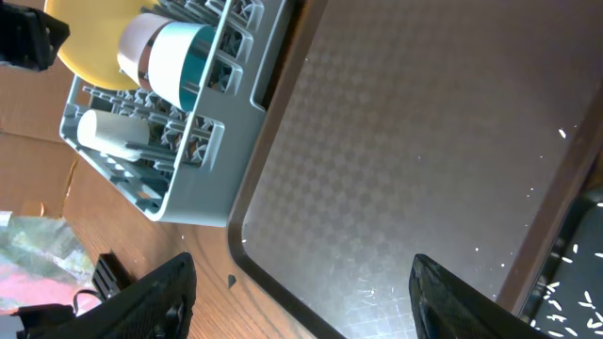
- Is pixel (157, 246) farther from the camera than pixel (275, 309), or is it the other way around?
[a] pixel (157, 246)
[b] pixel (275, 309)
- a
- depth from camera for pixel (182, 155)
[a] 33.9 centimeters
[b] 53.7 centimeters
[c] 21.4 centimeters
[d] 85.0 centimeters
- a
- Pixel (24, 260) to pixel (383, 114), how far?
[a] 105.6 centimeters
[b] 224.5 centimeters
- a
- nearer the camera? pixel (375, 137) or pixel (24, 260)
[a] pixel (24, 260)
[b] pixel (375, 137)
- b
- From this vantage point, how far off is pixel (464, 135)?
[a] 37.4 centimeters
[b] 17.2 centimeters
[c] 25.4 centimeters
- c
